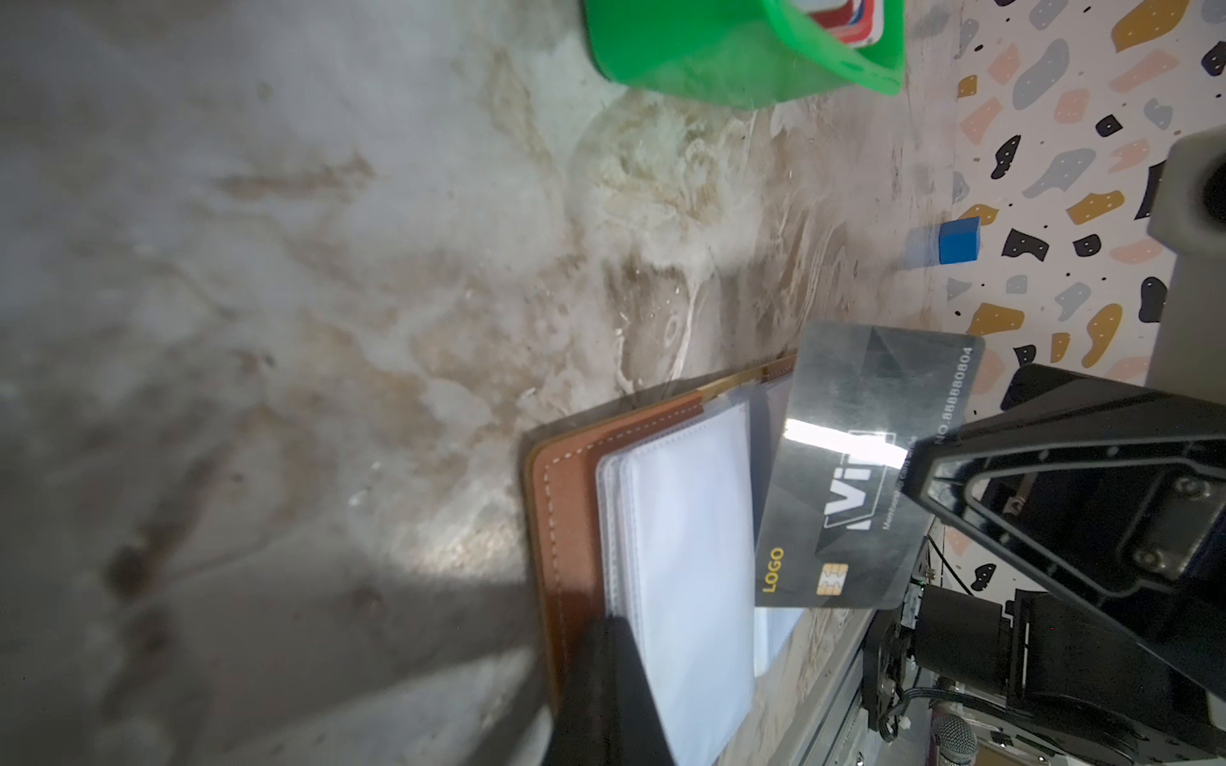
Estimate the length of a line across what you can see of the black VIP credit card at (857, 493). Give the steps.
Physical size ≈ 8.5 cm
Edge pixels: (832, 606), (896, 329)
Apparent size = √((896 - 832)² + (606 - 329)²) = 284 px
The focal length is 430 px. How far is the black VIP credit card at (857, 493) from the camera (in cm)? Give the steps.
Depth = focal length · physical size / apparent size = 430 · 8.5 / 284 = 12.9 cm
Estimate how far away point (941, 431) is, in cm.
12.5
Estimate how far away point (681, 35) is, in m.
0.077
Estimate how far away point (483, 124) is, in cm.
7.5
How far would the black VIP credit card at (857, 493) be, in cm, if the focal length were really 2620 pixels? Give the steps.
Depth = focal length · physical size / apparent size = 2620 · 8.5 / 284 = 78.4 cm
